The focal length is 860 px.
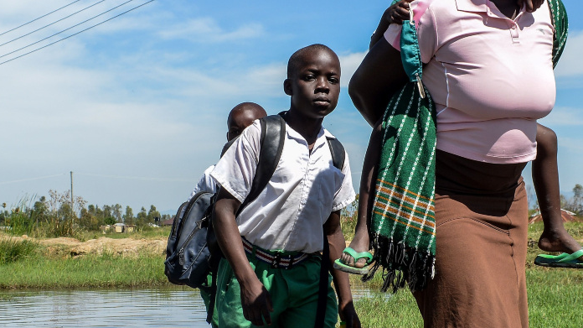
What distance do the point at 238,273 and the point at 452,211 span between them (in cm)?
93

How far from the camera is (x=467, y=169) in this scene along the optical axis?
293cm

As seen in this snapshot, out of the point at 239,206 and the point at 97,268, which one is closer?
the point at 239,206

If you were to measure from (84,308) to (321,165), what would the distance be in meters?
8.92

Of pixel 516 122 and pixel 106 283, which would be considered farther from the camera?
pixel 106 283

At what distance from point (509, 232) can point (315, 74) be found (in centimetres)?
109

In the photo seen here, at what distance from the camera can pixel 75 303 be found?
12.7 metres

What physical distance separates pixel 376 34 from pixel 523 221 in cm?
87

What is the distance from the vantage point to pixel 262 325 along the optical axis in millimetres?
3439

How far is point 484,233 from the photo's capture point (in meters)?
2.93

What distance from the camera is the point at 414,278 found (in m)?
2.84

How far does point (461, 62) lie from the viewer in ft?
9.26

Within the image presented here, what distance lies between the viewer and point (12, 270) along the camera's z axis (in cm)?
1876

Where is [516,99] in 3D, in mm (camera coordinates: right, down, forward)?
(731, -209, 2820)

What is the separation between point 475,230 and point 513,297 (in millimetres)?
287

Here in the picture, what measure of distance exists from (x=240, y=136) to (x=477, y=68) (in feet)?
3.87

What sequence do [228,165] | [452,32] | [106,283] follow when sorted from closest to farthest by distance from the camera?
[452,32]
[228,165]
[106,283]

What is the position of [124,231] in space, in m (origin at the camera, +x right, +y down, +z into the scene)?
(-6.47, 2.63, 33.36)

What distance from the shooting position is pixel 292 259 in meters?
3.65

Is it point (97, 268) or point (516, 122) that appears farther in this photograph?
point (97, 268)

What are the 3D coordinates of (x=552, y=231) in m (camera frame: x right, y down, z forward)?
(0.99, 0.26, 3.27)

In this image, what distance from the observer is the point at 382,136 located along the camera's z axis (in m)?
2.96

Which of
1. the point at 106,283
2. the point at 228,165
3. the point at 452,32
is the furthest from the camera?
the point at 106,283
